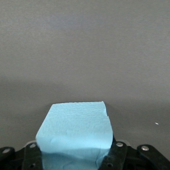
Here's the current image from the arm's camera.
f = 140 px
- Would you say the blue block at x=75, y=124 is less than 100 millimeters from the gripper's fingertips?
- Yes.
